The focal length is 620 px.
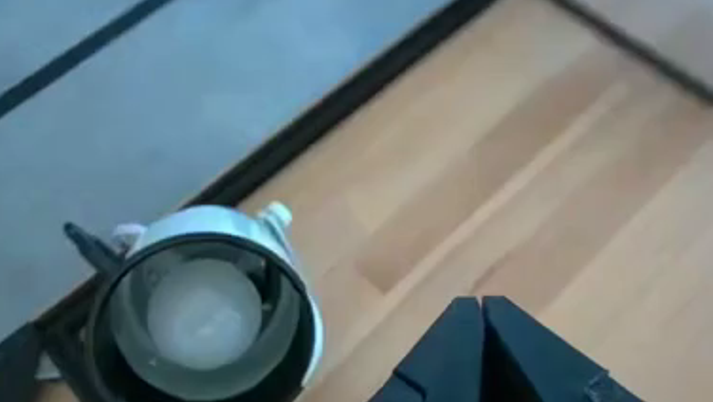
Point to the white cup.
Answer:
[201,344]

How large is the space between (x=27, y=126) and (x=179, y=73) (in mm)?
415

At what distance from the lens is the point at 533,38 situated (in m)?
0.572

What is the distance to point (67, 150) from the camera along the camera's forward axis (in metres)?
1.651

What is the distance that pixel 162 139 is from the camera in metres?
1.629

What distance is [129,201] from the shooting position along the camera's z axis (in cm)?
154.8

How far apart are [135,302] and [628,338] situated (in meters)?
0.333

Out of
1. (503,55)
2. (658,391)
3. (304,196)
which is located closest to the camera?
(658,391)

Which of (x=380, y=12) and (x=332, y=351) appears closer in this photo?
(x=332, y=351)

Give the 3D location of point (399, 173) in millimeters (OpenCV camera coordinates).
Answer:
(38, -23, 523)

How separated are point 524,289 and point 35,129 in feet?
5.227

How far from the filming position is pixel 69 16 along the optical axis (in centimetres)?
189.2

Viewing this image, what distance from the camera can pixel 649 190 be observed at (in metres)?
0.482

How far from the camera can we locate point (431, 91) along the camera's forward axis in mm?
558

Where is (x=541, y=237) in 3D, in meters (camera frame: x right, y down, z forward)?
(0.148, 0.030, 0.477)

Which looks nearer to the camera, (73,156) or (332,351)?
(332,351)

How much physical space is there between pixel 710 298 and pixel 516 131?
206 millimetres

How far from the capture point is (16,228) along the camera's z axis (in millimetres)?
1558
